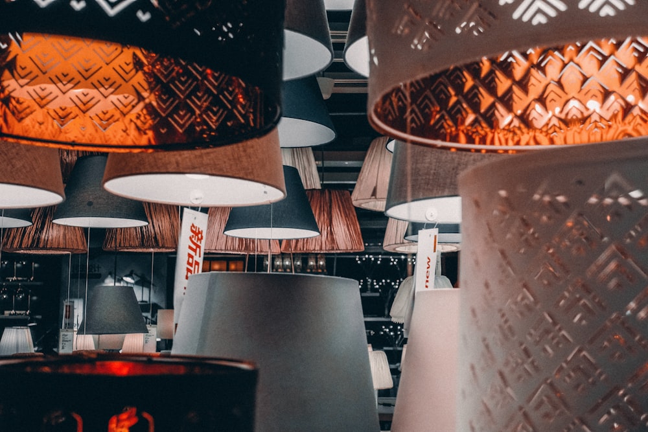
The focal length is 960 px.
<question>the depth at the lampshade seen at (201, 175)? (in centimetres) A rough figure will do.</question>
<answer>257 centimetres</answer>
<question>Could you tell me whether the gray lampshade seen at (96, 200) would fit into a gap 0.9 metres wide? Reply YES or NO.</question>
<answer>YES</answer>
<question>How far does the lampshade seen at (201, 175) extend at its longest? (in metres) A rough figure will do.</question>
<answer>0.46 metres</answer>
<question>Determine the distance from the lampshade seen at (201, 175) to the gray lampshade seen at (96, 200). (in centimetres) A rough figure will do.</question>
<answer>162 centimetres</answer>
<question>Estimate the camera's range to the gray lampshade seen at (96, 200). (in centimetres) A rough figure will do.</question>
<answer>405 centimetres</answer>
